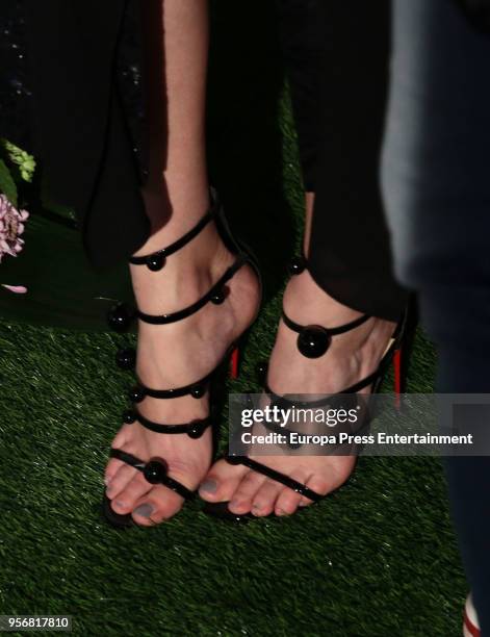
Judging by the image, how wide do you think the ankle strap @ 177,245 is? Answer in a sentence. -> The true width of the ankle strap @ 177,245 is 0.6 centimetres.
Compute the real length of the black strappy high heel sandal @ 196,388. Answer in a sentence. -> In real life, the black strappy high heel sandal @ 196,388 is about 28.1 centimetres long.
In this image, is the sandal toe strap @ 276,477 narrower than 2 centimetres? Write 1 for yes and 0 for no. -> 1
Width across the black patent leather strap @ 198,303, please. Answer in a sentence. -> Edge to edge, the black patent leather strap @ 198,303 spans 0.6 centimetres.
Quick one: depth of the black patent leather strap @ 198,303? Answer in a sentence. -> From where the picture was taken, the black patent leather strap @ 198,303 is about 117.1 centimetres away.
